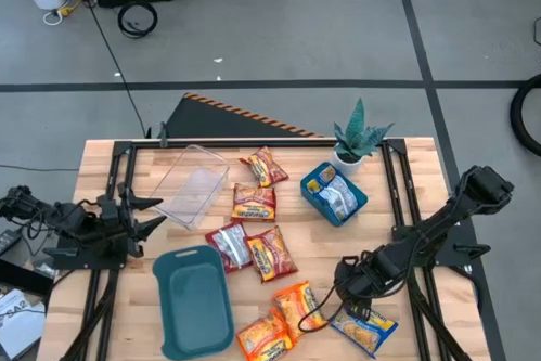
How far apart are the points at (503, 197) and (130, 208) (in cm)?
79.9
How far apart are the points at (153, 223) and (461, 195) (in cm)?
64.9
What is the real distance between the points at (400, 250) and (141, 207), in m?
0.599
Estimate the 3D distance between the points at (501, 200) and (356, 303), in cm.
35.6
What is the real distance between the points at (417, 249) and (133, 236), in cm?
60.9
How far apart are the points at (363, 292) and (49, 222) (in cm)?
74.1
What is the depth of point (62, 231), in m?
0.774
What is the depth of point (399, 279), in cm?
71.8
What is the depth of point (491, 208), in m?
0.660
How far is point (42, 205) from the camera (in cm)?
84.4
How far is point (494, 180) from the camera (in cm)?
67.6
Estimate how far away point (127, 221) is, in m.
0.796
